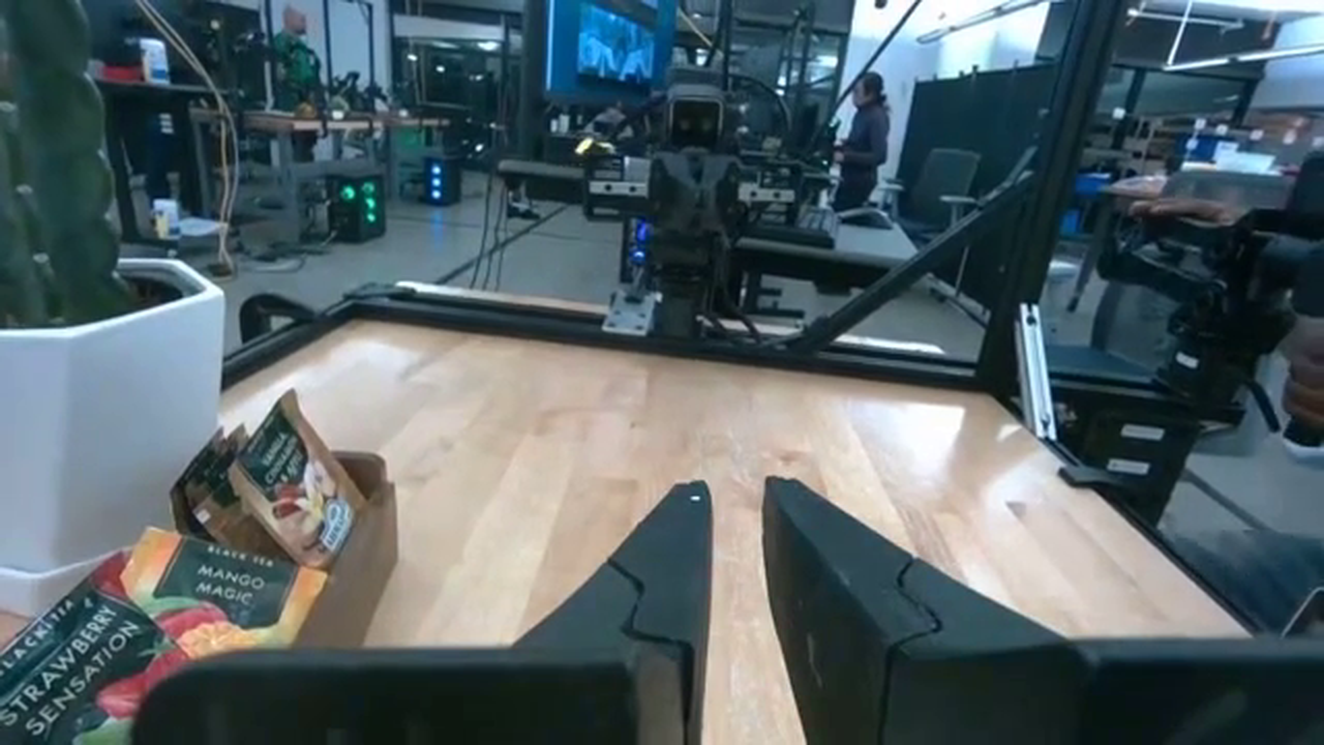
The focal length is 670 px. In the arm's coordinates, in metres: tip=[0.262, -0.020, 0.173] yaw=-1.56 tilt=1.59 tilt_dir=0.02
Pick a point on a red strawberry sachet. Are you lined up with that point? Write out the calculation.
Red strawberry sachet: pixel (85, 663)
Spot straight below the gripper: below the picture
Error right in the picture: about -0.176 m
Error up in the picture: about 0.065 m
Picture right, in the arm's axes = (cos(yaw), sin(yaw)) = (cos(-1.56), sin(-1.56)) = (0.011, -1.000)
Picture up, in the arm's axes = (-sin(yaw), cos(yaw)) = (1.000, 0.011)
Move = error right * picture right + error up * picture up = -0.176 * (0.011, -1.000) + 0.065 * (1.000, 0.011) = (0.063, 0.177) m
New position = tip + move = (0.262, -0.020) + (0.063, 0.177) = (0.325, 0.157) m
Length of the move = sqrt(0.063^2 + 0.177^2) = 0.188 m
Lined up (within 0.02 m)? 0.188 >= 0.02, so no
